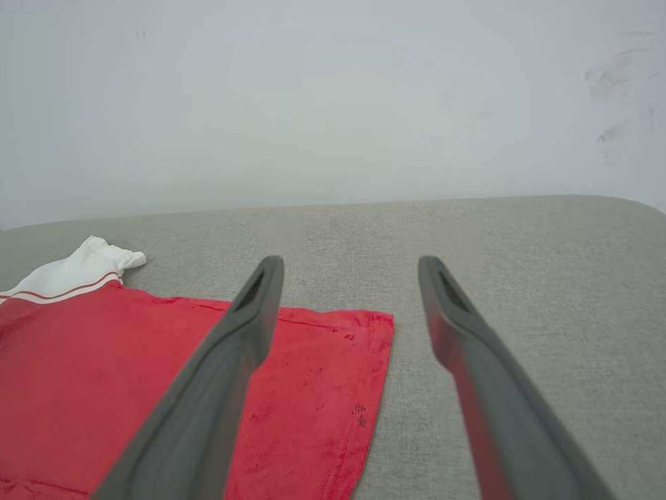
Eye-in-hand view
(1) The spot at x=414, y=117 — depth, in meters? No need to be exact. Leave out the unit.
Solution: 0.56
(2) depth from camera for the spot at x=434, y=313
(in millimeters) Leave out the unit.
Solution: 86
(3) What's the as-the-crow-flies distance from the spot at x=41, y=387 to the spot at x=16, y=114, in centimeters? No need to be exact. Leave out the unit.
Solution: 71
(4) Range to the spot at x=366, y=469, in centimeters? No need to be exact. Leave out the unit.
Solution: 19
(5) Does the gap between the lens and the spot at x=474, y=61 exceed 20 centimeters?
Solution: yes
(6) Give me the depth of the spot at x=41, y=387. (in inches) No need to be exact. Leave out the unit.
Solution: 11
